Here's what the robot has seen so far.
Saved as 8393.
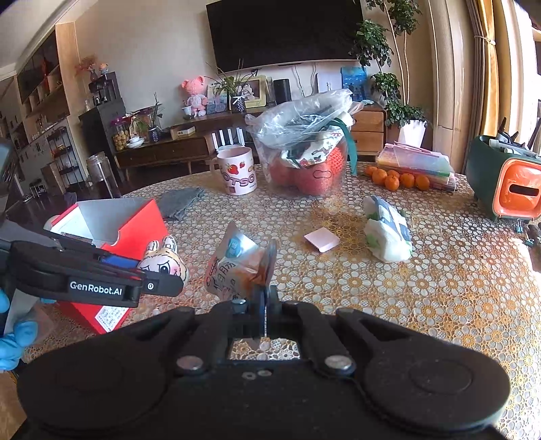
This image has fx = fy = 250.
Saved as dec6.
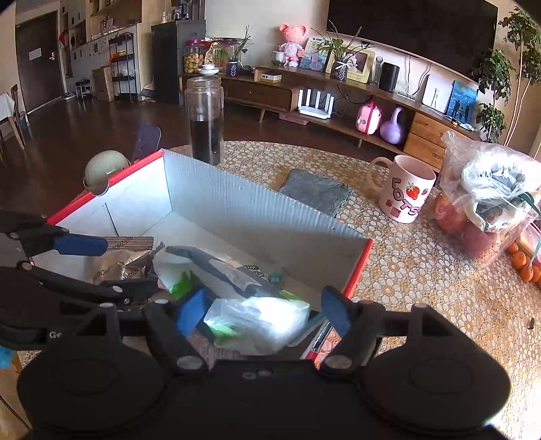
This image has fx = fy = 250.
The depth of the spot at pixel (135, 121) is 1964 millimeters.
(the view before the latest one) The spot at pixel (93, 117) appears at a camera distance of 1972 millimeters.
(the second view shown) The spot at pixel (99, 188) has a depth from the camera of 245 millimeters.
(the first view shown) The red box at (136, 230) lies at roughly 336 millimeters from the camera.
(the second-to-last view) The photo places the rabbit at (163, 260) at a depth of 212 millimeters.
